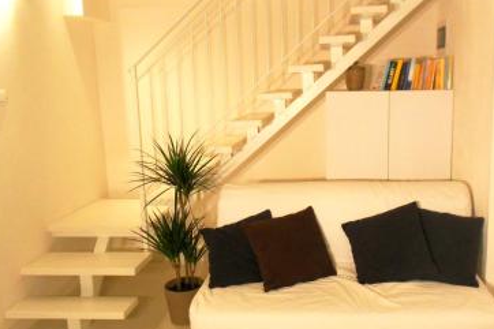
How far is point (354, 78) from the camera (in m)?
3.584
